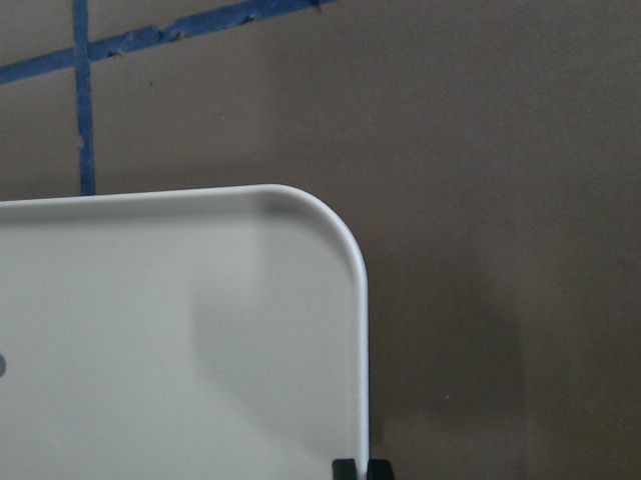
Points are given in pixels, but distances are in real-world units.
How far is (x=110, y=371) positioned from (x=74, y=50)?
165mm

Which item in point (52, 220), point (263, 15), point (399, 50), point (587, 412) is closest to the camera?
point (587, 412)

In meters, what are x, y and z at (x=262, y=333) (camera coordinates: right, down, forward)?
(-0.024, 0.039, 0.190)

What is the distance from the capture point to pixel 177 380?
201 millimetres

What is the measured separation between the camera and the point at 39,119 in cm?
25.1

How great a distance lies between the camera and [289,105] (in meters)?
0.197

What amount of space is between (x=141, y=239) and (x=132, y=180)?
1.46 inches

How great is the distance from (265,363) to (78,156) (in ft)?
0.491

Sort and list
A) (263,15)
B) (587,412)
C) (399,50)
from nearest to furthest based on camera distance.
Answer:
(587,412) < (399,50) < (263,15)

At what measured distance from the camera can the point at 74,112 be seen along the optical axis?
0.793 ft

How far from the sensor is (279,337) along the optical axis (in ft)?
0.616

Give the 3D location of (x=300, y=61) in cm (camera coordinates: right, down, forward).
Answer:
(-0.9, -7.5, 19.5)

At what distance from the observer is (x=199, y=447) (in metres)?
0.196

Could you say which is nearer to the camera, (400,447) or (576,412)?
(576,412)

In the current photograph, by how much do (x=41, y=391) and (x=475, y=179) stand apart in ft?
0.722

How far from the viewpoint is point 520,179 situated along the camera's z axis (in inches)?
6.51

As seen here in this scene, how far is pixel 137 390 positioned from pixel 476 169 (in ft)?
0.563

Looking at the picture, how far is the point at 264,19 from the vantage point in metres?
0.201

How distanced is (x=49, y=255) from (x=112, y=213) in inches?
1.68

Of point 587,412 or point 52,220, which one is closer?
point 587,412

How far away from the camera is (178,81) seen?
0.715 feet

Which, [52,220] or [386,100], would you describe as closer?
[386,100]

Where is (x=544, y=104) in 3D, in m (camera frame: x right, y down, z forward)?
(0.078, -0.047, 0.162)
